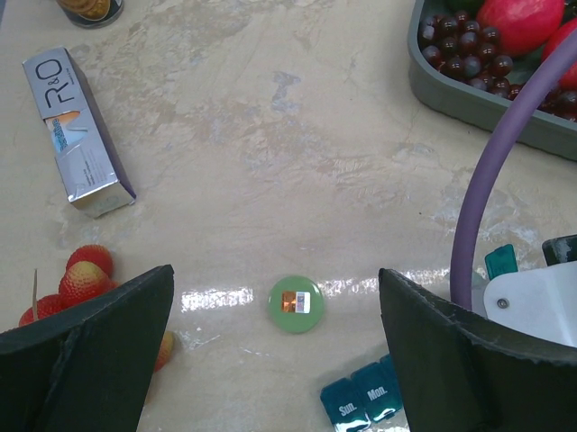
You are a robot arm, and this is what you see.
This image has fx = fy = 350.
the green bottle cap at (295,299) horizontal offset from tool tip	0.010 metres right
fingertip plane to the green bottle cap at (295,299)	0.071 metres
